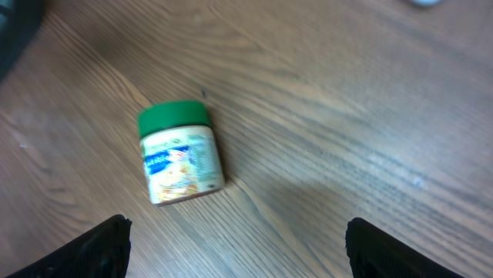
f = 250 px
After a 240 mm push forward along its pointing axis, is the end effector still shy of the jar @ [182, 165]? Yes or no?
no

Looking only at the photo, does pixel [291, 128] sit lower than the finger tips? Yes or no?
no

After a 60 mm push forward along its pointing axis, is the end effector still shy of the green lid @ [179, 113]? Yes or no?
yes

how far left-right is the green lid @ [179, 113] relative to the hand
left 58 mm

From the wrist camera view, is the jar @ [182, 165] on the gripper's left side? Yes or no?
yes

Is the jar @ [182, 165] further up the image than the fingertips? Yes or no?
yes

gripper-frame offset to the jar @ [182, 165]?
left 52 mm, then down 36 mm, then forward 107 mm

